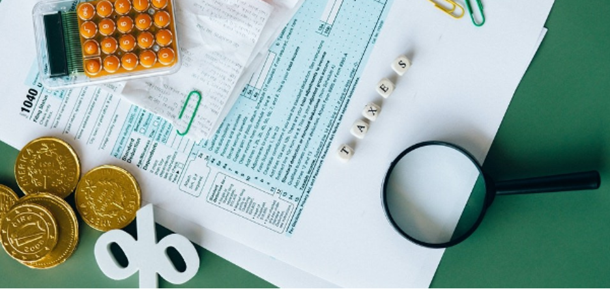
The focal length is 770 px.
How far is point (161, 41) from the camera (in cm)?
47.6
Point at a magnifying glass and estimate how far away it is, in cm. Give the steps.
Pixel: (453, 192)
Opposite edges: (381, 198), (600, 180)
Size in the image = √((600 - 381)² + (198 - 180)²) = 220 px
Actual size ≈ 13.8 cm
Depth = focal length · actual size / size in the image = 770 · 13.8 / 220 = 48.3 cm
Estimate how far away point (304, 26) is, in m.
0.493
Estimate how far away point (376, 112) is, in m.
0.483
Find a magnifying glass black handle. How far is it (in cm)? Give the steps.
Pixel: (550, 183)
Opposite edges: (495, 187), (601, 179)
Size in the image = √((601 - 495)² + (187 - 179)²) = 106 px
Actual size ≈ 6.5 cm
Depth = focal length · actual size / size in the image = 770 · 6.5 / 106 = 47.2 cm
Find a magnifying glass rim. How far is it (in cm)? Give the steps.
Pixel: (476, 222)
Opposite edges: (382, 186), (488, 203)
Size in the image = √((488 - 382)² + (203 - 186)²) = 107 px
Actual size ≈ 6.6 cm
Depth = focal length · actual size / size in the image = 770 · 6.6 / 107 = 47.5 cm
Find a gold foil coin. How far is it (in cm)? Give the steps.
Pixel: (63, 227)
Opposite edges: (51, 194), (60, 263)
Size in the image = √((60 - 51)² + (263 - 194)²) = 70 px
Actual size ≈ 4.5 cm
Depth = focal length · actual size / size in the image = 770 · 4.5 / 70 = 49.5 cm
